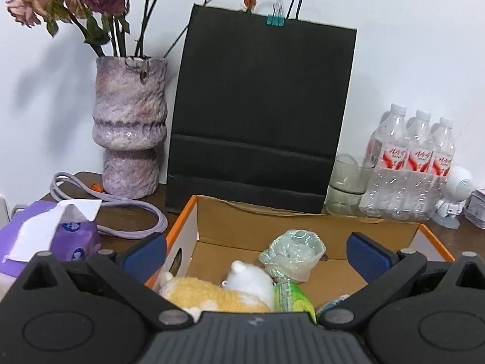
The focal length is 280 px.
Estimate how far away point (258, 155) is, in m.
0.421
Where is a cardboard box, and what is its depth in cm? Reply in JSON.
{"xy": [215, 232], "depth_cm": 36.5}
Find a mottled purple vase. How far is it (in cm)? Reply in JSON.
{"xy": [129, 114], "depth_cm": 38.9}
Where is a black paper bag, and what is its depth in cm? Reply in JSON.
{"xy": [262, 94], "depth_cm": 39.8}
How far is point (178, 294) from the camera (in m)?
0.189
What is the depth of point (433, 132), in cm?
50.9
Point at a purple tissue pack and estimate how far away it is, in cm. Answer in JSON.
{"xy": [76, 241], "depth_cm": 23.4}
